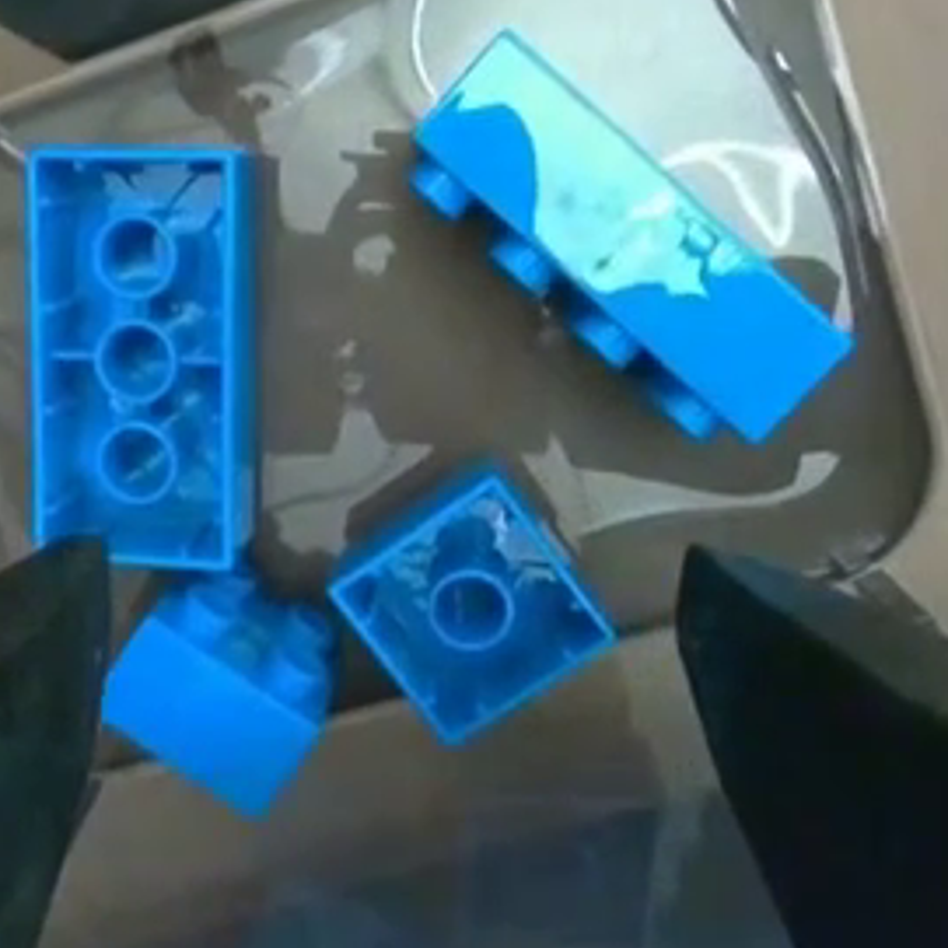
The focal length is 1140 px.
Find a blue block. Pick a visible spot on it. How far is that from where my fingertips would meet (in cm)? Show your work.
Where the fingertips would meet: pixel (416, 576), depth ≈ 10.9 cm
Blue block: pixel (736, 344), depth ≈ 15.4 cm
Forward = object depth − fingertip depth = 15.4 − 10.9 = 4.5 cm
Right of the fingertips ≈ 4.8 cm
Down from the fingertips ≈ -2.4 cm
Straight-line distance = √(forward² + right² + down²) = √(4.5² + 4.8² + (-2.4)²) = 7.0 cm
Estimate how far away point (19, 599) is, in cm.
8.6
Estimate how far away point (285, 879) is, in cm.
21.3
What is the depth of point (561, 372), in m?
0.193
